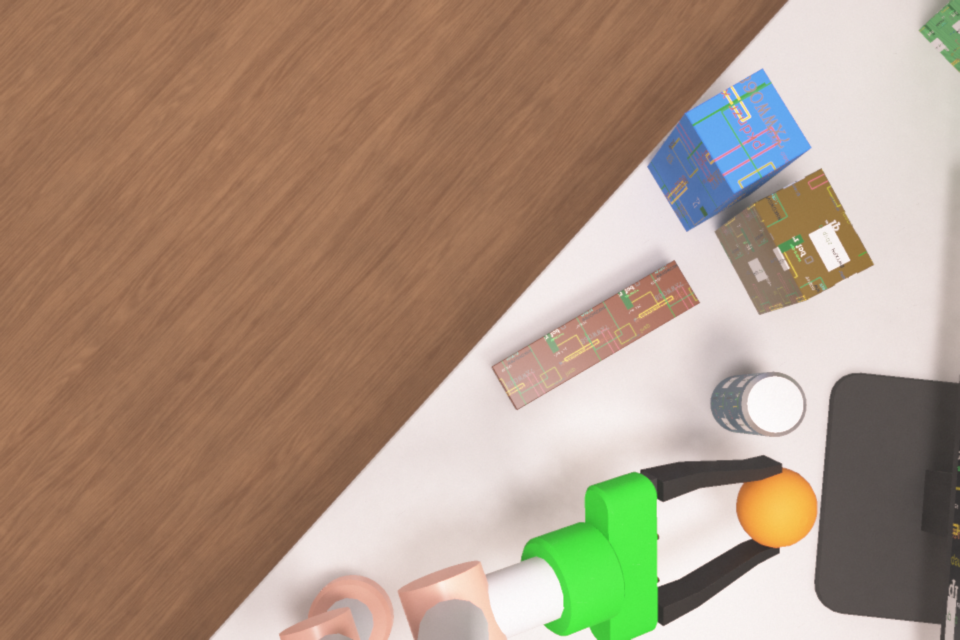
- Work out how far the box at pixel x=726, y=150 is from the camera's viewpoint. In mm, please. A rough figure will do.
- The estimated depth of the box at pixel x=726, y=150 from the camera is 871 mm.
- The can at pixel x=759, y=404 is less than 370 mm from camera, true?
- No
- Say which is nearer to the lens: the surface at x=718, y=418 or the surface at x=559, y=632.
- Comparing the surface at x=718, y=418 and the surface at x=559, y=632, the smaller distance from the camera belongs to the surface at x=559, y=632.
- Which lies at a shorter distance from the camera: the surface at x=374, y=599 or the surface at x=182, y=315?
- Of the surface at x=374, y=599 and the surface at x=182, y=315, nearest the camera position is the surface at x=374, y=599.
